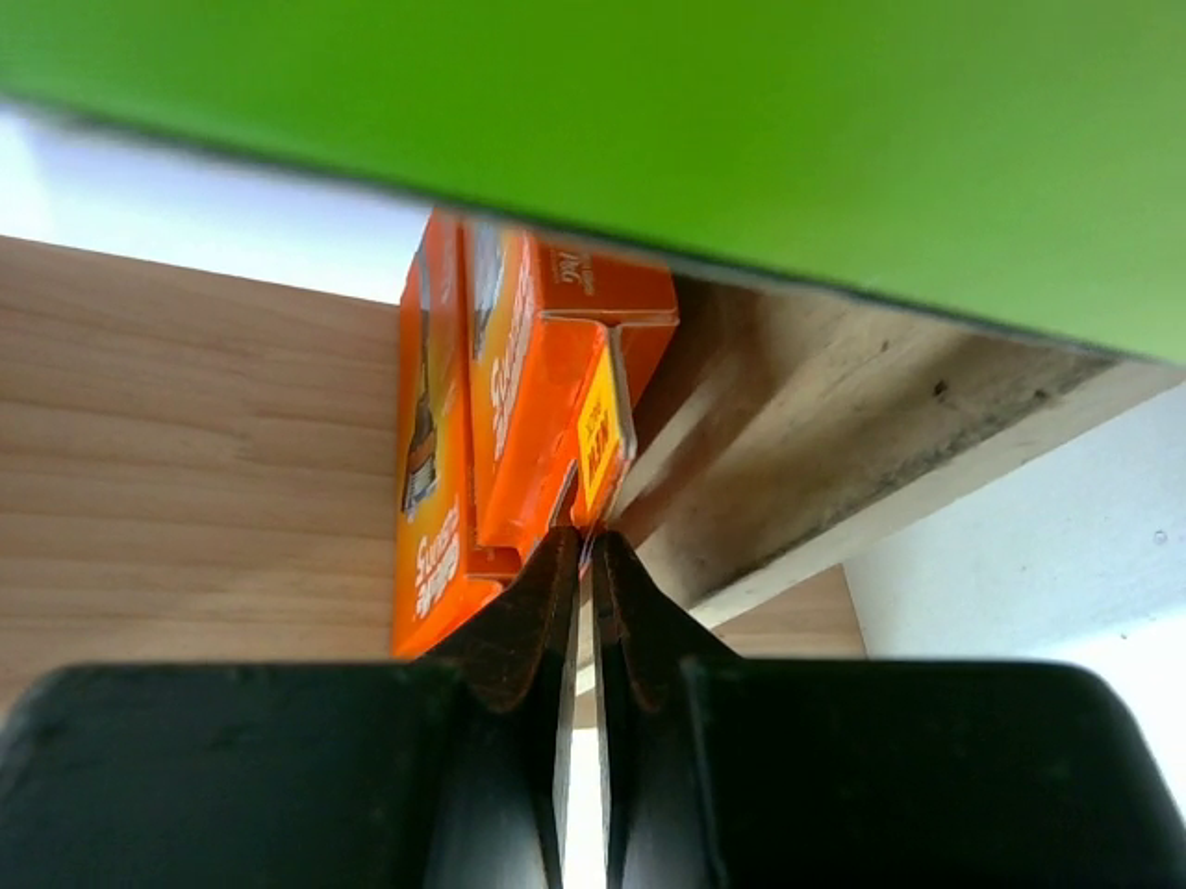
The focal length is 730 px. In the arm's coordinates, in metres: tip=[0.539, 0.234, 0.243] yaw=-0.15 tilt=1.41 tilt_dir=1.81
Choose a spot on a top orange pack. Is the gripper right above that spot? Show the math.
Top orange pack: at (545, 297)
Spot straight below the gripper: (662, 539)
Offset right in the image ≈ 0.031 m (measured parallel to the ground, though from here the point appears left of the landing spot)
Offset up in the image ≈ 0.035 m
Image right, in the arm's axes = (cos(yaw), sin(yaw)) = (cos(-0.15), sin(-0.15)) = (0.989, -0.149)
Image up, in the arm's axes = (-sin(yaw), cos(yaw)) = (0.149, 0.989)
Move = offset right × image right + offset up × image up = 0.031 × (0.989, -0.149) + 0.035 × (0.149, 0.989) = (0.036, 0.030) m
New position = tip + move = (0.539, 0.234) + (0.036, 0.030) = (0.575, 0.264) m
Distance to move = √(0.036² + 0.030²) = 0.047 m
Lined up (within 0.02 m)? 0.047 ≥ 0.02, so no
